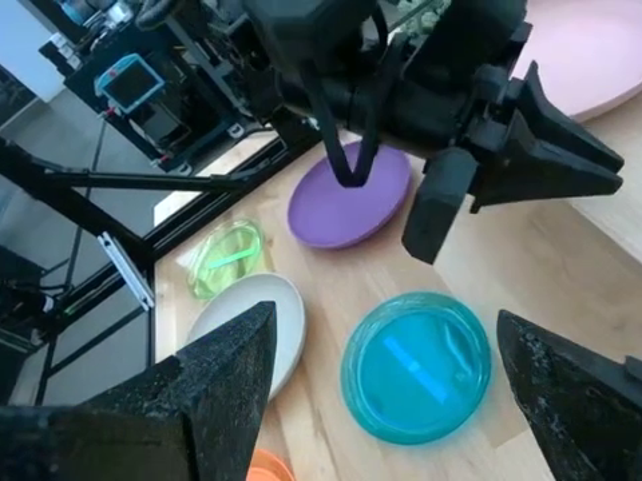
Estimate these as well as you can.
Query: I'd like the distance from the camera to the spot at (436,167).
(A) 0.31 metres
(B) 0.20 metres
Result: B
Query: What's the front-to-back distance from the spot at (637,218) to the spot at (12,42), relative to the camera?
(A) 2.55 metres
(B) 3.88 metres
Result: B
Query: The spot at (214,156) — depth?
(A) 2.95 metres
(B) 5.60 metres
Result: A
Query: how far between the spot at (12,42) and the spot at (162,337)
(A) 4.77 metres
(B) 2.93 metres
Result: A
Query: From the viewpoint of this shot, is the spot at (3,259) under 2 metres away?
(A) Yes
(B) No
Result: B
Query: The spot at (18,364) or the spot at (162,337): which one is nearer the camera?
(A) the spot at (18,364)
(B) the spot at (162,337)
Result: B
